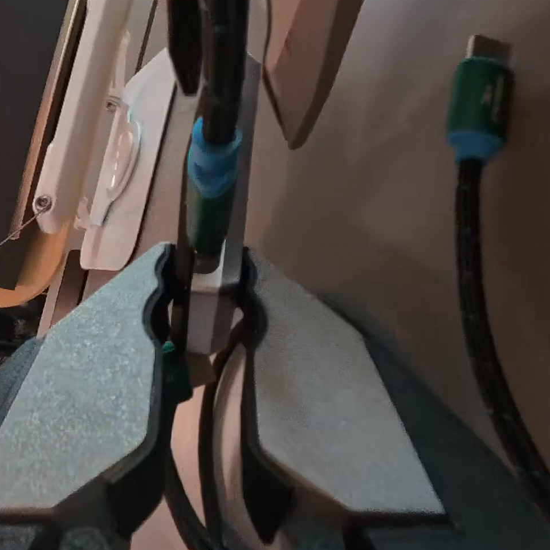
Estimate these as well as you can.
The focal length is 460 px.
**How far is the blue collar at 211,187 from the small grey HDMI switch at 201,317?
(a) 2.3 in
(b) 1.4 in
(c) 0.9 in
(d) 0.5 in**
b

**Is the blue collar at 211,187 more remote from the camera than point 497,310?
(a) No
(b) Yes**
a

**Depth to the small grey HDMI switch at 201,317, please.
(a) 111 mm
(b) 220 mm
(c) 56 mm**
a

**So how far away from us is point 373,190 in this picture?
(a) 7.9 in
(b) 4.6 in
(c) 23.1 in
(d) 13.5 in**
a

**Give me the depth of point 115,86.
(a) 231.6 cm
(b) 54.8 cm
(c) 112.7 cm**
b

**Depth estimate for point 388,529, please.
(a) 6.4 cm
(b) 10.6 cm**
a

